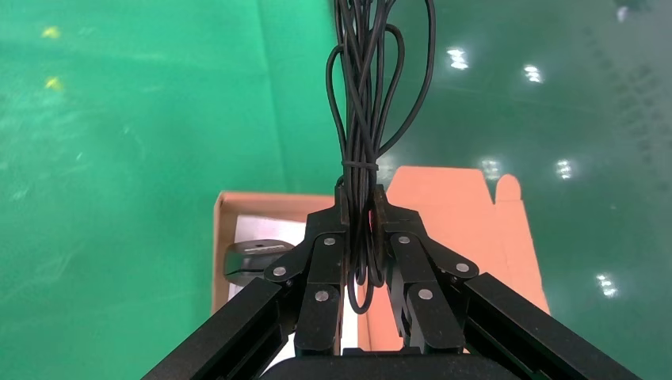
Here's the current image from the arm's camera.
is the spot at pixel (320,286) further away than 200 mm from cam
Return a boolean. false
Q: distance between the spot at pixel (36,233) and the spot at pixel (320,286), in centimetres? They're about 34.2 cm apart.
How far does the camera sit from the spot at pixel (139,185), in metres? It's 0.360 m away.
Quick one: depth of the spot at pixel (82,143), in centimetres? About 34.8 cm from the camera.
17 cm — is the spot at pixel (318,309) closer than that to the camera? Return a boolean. true
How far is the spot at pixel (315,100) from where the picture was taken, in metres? Looks like 0.497 m.
